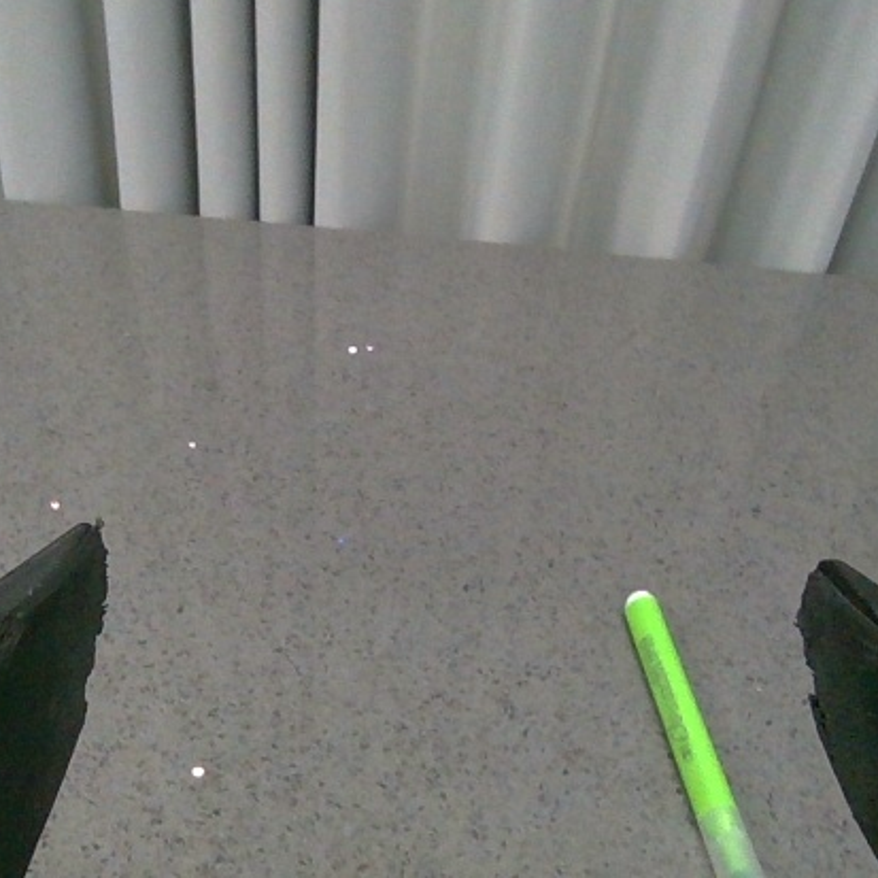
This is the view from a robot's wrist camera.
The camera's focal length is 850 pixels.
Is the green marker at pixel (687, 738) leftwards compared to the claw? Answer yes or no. No
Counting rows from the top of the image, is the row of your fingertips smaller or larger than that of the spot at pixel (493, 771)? The row number is smaller for the fingertips.
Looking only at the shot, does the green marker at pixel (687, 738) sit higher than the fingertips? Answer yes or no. No.
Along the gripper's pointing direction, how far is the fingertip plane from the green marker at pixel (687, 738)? 13.0 centimeters in the pointing direction.
